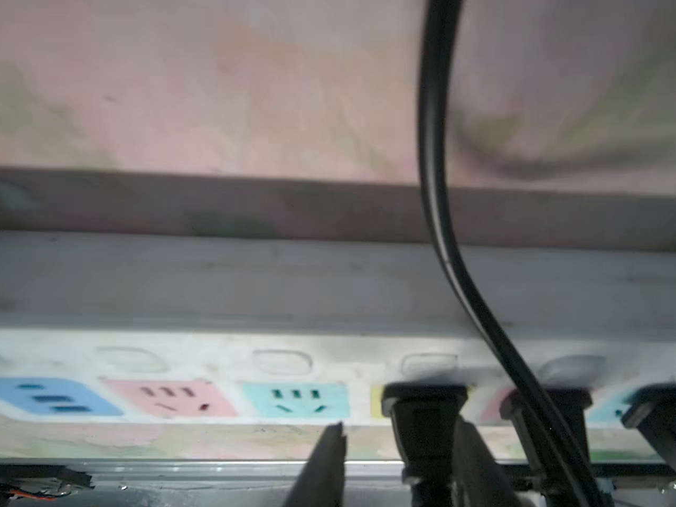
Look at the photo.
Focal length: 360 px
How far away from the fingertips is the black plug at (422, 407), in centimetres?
Looks like 1.8 centimetres.

